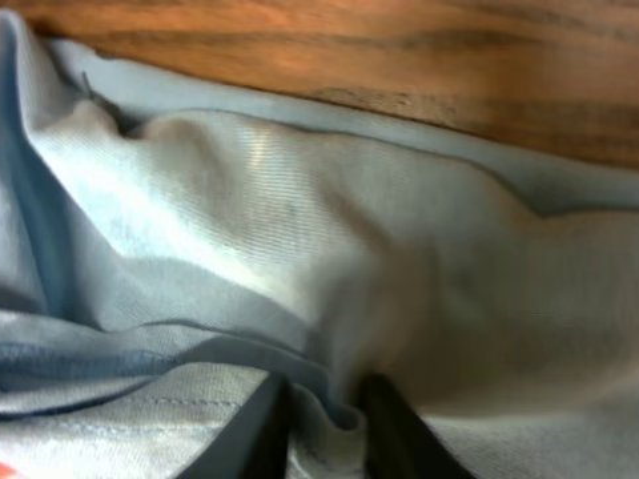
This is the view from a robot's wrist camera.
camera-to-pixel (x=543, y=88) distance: 9.0 centimeters
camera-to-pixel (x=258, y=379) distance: 10.1 centimeters
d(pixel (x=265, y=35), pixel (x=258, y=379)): 8.3 centimeters
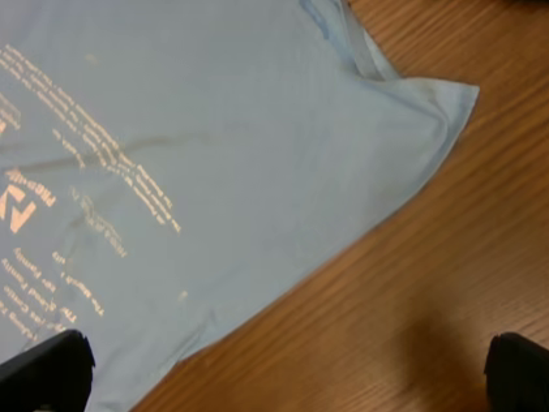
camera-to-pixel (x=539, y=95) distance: 29.6 centimeters
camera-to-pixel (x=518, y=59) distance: 29.6 centimeters
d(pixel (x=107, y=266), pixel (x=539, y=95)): 39.5 centimeters
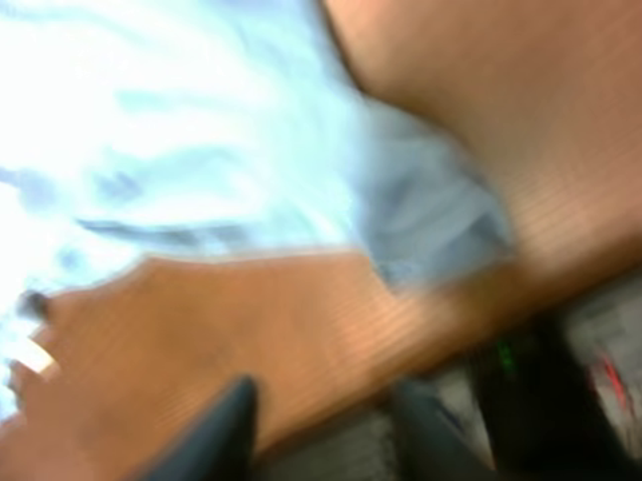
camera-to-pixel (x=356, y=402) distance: 30.3 centimeters
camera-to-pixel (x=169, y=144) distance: 24.6 centimeters
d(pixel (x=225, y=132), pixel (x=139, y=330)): 16.5 centimeters
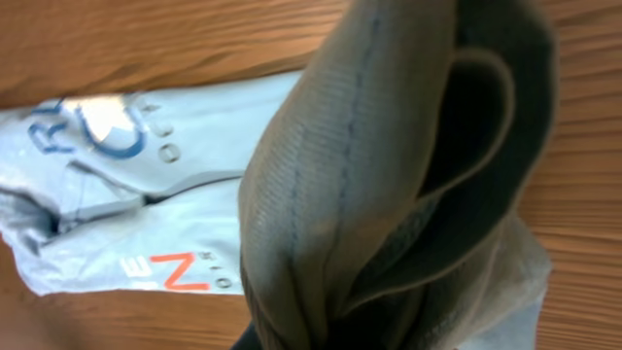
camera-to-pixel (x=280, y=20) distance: 17.8 centimeters
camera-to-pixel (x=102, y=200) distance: 27.7 centimeters
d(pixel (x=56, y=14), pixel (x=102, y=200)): 14.8 centimeters
